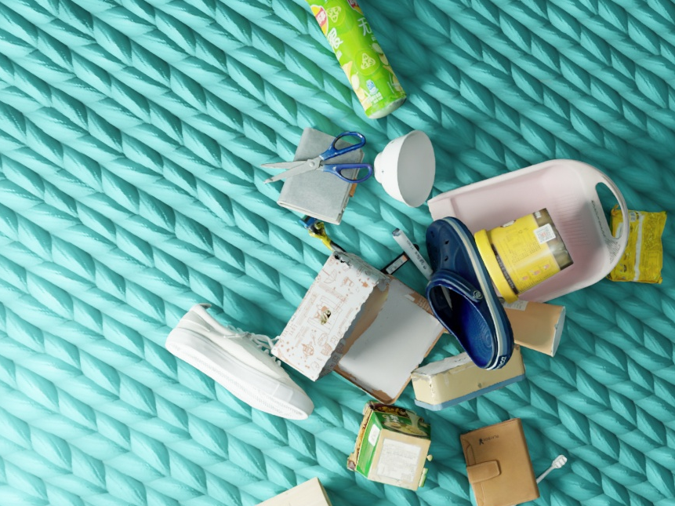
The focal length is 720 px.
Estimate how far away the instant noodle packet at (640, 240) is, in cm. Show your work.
Opposite edges: (636, 210), (636, 282)
Physical size parallel to the image plane ≈ 12.0 cm
Apparent size = 282 - 210 = 72 px
Distance from the camera = focal length * physical size / apparent size = 720 * 12.0 / 72 = 120.0 cm
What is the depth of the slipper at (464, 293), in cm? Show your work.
Opposite edges: (433, 220), (498, 369)
Physical size parallel to the image plane ≈ 24.2 cm
Apparent size = sqrt((498 - 433)^2 + (369 - 220)^2) = 163 px
Distance from the camera = focal length * physical size / apparent size = 720 * 24.2 / 163 = 106.9 cm
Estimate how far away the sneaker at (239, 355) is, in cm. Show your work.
Opposite edges: (179, 320), (313, 410)
Physical size parallel to the image plane ≈ 24.3 cm
Apparent size = sqrt((313 - 179)^2 + (410 - 320)^2) = 161 px
Distance from the camera = focal length * physical size / apparent size = 720 * 24.3 / 161 = 108.7 cm
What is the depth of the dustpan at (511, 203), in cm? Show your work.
Opposite edges: (433, 220), (598, 170)
Physical size parallel to the image plane ≈ 27.0 cm
Apparent size = sqrt((598 - 433)^2 + (220 - 170)^2) = 172 px
Distance from the camera = focal length * physical size / apparent size = 720 * 27.0 / 172 = 113.0 cm
